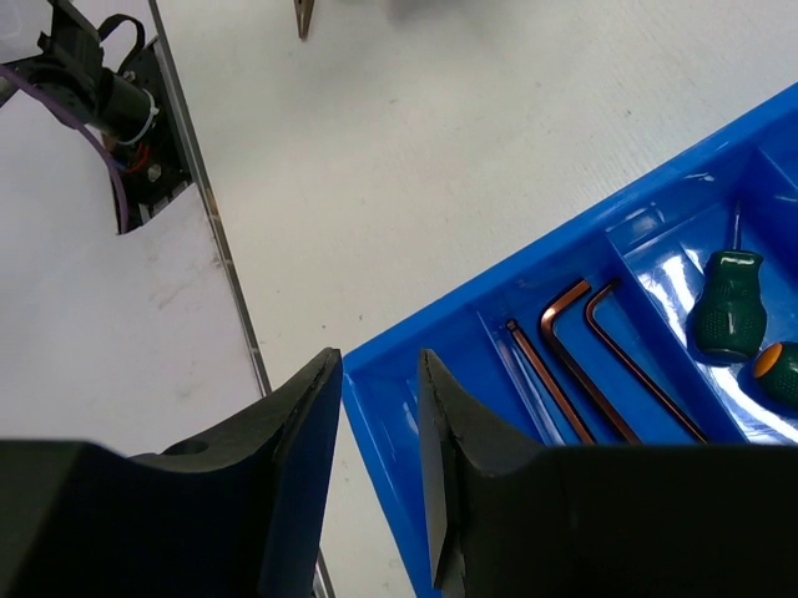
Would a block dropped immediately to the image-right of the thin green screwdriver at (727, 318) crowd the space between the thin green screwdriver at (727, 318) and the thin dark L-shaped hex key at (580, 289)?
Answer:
no
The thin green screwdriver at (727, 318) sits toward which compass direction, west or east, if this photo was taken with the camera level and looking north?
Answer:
east
